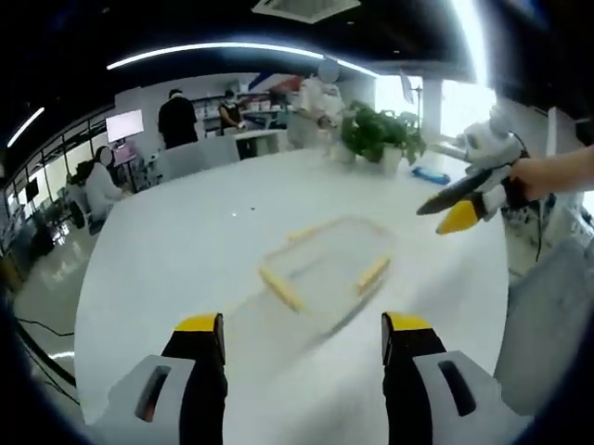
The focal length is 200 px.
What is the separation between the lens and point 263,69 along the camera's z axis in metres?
3.780

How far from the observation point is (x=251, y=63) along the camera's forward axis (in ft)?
11.167

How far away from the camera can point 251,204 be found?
1.671ft

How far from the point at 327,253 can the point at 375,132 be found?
54.2 cm

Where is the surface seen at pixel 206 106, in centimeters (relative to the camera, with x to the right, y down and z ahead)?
(-213.7, -261.3, 341.9)

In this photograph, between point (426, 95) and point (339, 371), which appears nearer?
point (339, 371)

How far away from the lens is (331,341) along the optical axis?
0.194 meters

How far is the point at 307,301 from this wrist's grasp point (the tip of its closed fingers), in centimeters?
13.4

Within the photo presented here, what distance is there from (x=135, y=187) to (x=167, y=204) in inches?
106.63

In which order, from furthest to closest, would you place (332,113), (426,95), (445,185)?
1. (426,95)
2. (332,113)
3. (445,185)

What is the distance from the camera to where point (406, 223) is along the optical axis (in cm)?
40.6

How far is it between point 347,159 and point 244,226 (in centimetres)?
64.2

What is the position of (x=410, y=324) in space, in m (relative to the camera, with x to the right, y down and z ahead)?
(0.058, 0.054, 0.083)

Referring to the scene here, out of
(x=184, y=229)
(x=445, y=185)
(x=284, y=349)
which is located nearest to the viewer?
(x=284, y=349)

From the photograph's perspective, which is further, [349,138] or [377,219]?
[349,138]

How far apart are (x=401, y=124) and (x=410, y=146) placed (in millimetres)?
106

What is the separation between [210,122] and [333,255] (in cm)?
459.4

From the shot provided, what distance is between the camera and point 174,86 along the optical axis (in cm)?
275.1

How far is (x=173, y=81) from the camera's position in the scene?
104.47 inches

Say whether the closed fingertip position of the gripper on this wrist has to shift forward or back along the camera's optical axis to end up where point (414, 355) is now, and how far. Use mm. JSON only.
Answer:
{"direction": "back", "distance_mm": 68}

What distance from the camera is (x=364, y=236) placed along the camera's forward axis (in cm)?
37.1

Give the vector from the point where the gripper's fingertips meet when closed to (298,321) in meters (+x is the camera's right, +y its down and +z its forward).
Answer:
(-0.002, 0.070, 0.097)

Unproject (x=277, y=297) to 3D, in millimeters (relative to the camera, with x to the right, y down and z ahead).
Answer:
(-35, 101, 254)

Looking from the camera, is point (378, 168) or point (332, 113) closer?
point (378, 168)

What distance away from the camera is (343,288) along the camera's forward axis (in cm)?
26.4

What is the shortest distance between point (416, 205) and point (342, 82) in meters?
5.866

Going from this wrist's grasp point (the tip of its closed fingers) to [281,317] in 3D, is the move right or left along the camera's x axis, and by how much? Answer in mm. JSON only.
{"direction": "left", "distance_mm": 23}
